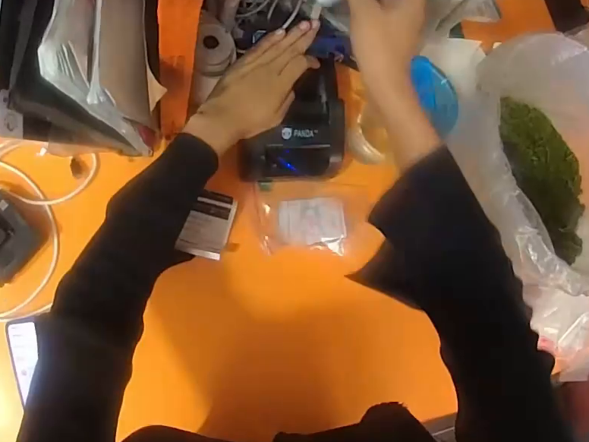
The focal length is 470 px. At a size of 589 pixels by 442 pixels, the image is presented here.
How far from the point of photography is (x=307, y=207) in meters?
0.544

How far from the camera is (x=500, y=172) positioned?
0.352 meters

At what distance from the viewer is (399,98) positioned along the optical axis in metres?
0.324

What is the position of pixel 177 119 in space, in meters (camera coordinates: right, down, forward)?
(-0.120, -0.104, 0.465)

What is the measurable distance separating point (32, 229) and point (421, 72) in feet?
1.430

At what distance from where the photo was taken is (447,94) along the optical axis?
1.492 ft

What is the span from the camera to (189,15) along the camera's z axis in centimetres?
27.9

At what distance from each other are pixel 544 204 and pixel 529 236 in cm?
19.7

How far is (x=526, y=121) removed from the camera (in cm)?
53.1

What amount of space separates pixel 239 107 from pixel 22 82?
0.196 meters

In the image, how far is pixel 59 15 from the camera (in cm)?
27.6

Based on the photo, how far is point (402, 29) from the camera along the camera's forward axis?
31.5 centimetres

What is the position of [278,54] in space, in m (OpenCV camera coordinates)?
(-0.014, -0.161, 0.434)

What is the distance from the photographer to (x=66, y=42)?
0.902 feet

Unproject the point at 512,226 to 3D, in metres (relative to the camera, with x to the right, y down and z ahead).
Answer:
(0.176, 0.008, 0.348)
